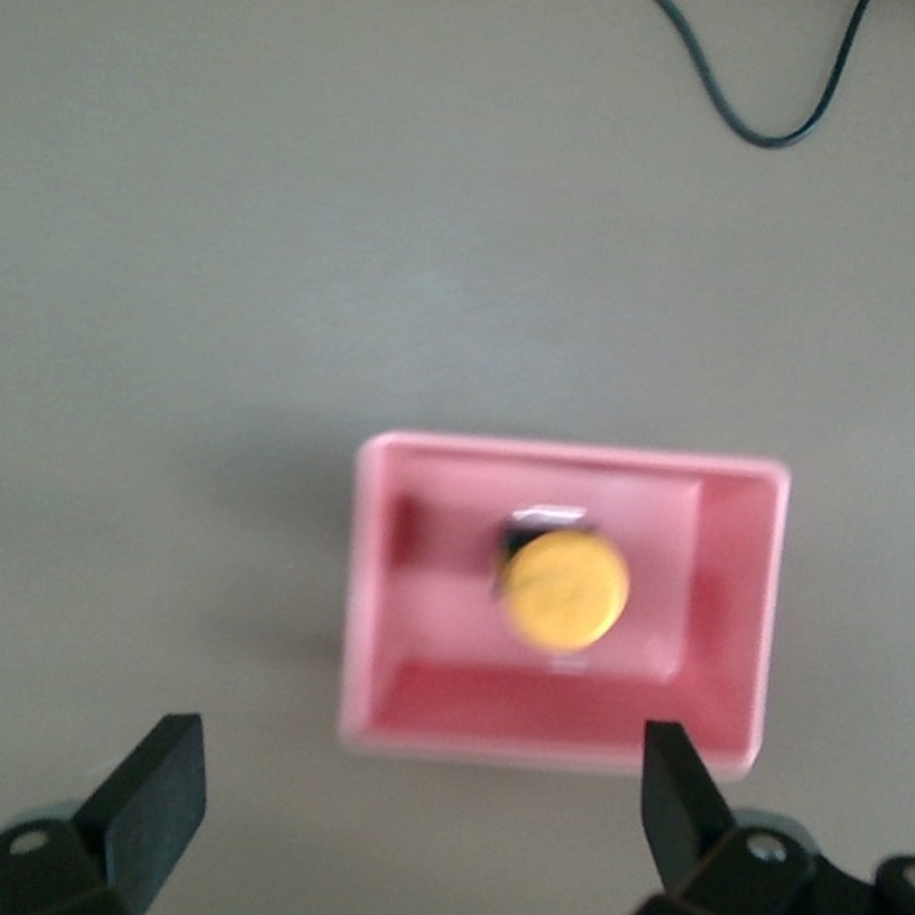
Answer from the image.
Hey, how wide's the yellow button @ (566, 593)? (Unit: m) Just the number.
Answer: 0.041
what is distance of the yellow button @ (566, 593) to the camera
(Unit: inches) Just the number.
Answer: 9.4
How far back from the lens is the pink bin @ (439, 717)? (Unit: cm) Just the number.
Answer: 27.7
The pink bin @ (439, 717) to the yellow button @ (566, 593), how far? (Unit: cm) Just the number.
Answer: 7.7
